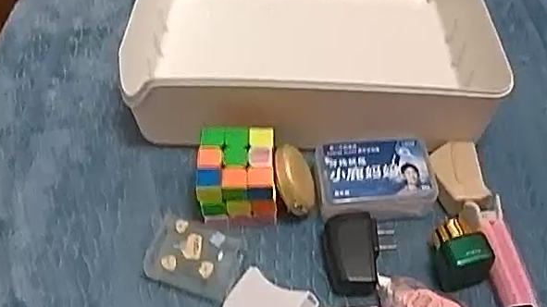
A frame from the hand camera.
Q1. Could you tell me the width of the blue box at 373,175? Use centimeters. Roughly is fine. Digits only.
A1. 9

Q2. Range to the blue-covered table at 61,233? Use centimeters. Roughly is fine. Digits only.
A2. 42

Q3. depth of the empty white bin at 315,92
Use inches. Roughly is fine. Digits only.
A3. 16

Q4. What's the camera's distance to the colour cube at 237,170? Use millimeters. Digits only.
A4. 384

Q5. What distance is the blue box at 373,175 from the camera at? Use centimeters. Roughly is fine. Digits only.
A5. 40

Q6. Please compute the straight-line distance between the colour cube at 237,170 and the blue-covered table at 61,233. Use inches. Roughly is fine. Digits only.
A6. 6

